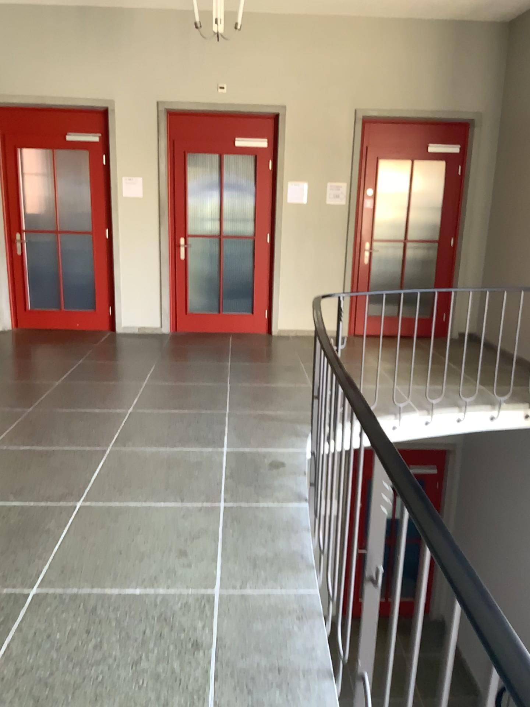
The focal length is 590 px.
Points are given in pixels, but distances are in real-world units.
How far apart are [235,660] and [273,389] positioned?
2.89 metres

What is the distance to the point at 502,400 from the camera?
4680mm

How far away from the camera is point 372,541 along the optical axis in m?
1.46

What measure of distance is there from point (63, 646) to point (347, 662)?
0.95 meters

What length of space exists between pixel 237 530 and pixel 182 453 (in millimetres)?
929

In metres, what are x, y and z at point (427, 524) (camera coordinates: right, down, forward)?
(0.30, 0.32, 1.10)

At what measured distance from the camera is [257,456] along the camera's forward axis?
3.52 metres

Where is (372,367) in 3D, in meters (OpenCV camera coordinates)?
(0.80, 0.12, 4.46)

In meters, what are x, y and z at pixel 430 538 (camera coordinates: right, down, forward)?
(0.30, 0.34, 1.07)

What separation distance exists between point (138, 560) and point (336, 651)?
943 mm

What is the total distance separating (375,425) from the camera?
1.56m

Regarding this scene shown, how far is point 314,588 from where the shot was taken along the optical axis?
7.53 feet

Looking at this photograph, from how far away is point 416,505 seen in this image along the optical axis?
1.20 m

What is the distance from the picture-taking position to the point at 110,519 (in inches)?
108

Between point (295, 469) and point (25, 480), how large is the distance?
145 cm

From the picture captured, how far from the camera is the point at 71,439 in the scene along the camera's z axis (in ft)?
12.0

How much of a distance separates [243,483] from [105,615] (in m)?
1.16

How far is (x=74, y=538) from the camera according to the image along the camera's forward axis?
258 centimetres
